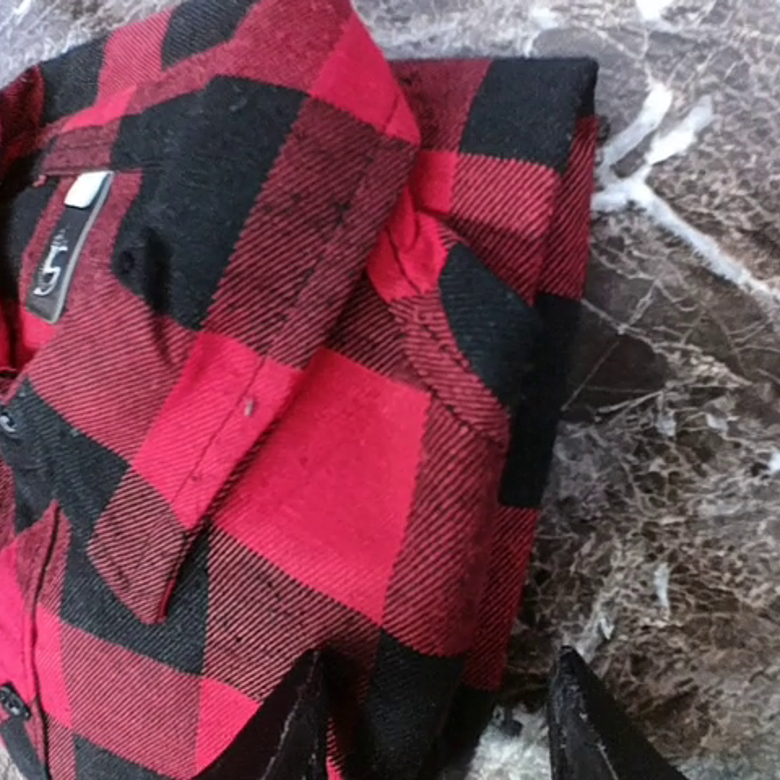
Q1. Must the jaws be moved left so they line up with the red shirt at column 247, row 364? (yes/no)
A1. yes

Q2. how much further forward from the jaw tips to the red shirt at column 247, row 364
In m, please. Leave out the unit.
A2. 0.016

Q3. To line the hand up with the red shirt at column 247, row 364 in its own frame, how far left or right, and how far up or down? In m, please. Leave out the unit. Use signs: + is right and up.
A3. -0.030, 0.054

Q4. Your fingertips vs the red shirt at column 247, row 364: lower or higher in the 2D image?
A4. lower

